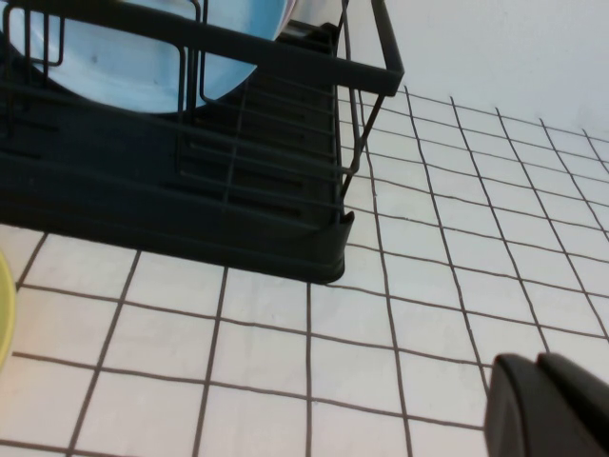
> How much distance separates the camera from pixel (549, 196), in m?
Depth: 0.449 m.
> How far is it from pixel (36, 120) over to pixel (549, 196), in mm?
Looks like 367 mm.
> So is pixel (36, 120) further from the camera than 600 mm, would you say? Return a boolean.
false
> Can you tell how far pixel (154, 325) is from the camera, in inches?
Pixel (154, 325) sits about 10.5 in away.
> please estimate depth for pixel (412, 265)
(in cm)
Approximately 34.6 cm.
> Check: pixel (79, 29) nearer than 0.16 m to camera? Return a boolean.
false
